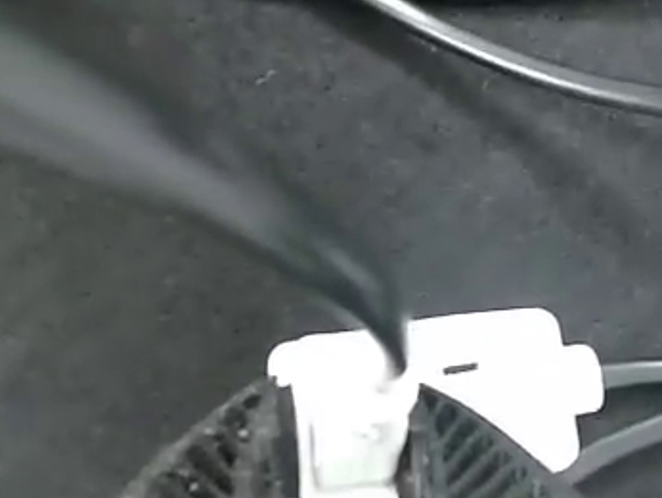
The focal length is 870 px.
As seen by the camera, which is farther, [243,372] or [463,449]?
[243,372]

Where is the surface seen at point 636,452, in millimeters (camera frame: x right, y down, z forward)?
(57, 38, 157)

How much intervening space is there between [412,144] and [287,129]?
0.078 ft

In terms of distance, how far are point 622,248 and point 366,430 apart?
6.8cm

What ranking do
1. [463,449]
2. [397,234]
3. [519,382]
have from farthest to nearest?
[397,234]
[519,382]
[463,449]

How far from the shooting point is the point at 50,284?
0.534ft

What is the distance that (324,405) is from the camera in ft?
0.412

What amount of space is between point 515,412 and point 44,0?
4.51 inches

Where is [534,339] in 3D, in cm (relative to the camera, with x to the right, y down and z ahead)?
(3.5, 1.6, 14.7)

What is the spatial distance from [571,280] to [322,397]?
61 millimetres

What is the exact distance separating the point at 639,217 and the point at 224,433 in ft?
0.305

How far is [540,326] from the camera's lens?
14.8cm

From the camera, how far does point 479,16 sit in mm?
169

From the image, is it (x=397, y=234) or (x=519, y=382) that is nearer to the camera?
(x=519, y=382)

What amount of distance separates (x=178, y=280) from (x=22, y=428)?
0.038m

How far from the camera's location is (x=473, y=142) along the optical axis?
0.544 feet

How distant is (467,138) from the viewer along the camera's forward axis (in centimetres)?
16.6

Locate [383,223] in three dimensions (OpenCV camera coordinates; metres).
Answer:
(0.010, -0.005, 0.164)

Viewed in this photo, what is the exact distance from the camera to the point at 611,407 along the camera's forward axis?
0.520 ft

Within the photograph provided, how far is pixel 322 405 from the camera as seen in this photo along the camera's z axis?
12.6 centimetres

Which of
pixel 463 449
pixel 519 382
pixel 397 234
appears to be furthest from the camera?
pixel 397 234

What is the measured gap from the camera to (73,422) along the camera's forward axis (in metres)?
0.159
